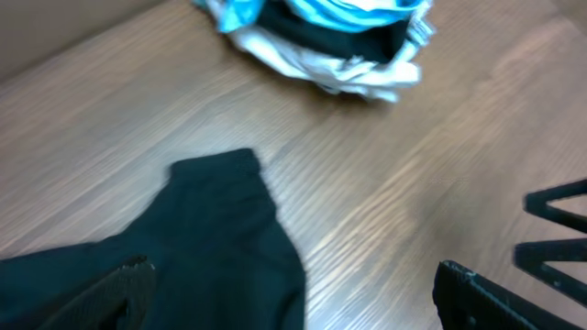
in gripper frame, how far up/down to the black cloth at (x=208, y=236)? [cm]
14.3 centimetres down
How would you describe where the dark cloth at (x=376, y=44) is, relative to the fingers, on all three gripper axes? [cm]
9.1 centimetres to the right / 4.8 centimetres up / 28.5 centimetres forward
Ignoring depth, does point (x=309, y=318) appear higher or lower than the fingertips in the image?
Lower
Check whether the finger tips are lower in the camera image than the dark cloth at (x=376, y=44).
Yes
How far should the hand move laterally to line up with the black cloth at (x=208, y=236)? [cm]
9.4 centimetres to the left
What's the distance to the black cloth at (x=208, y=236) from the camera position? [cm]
About 32.8 centimetres
